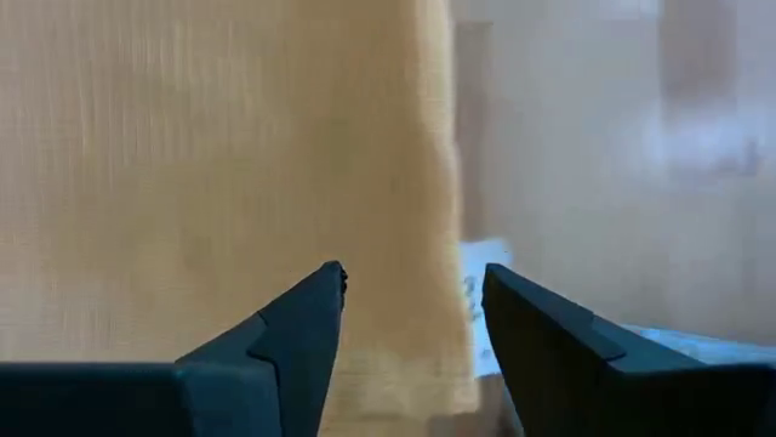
In image space, the end effector points at the cloth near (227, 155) after moving up.
Relative to the end effector, the cloth falls on the left.
Straight-line range from the fingertips to the white label near (480, 253): 5.3 cm.
